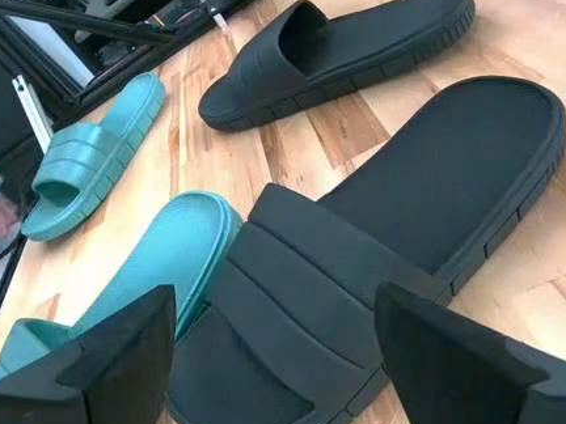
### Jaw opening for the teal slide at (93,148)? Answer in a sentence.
The teal slide at (93,148) is roughly 0.087 m across.

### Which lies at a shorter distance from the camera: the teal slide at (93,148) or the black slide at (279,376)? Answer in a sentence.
In this photo, of the teal slide at (93,148) and the black slide at (279,376), the one closer to the camera is the black slide.

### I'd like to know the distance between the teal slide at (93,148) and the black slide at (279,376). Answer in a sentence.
The Euclidean distance from the teal slide at (93,148) to the black slide at (279,376) measures 0.361 m.

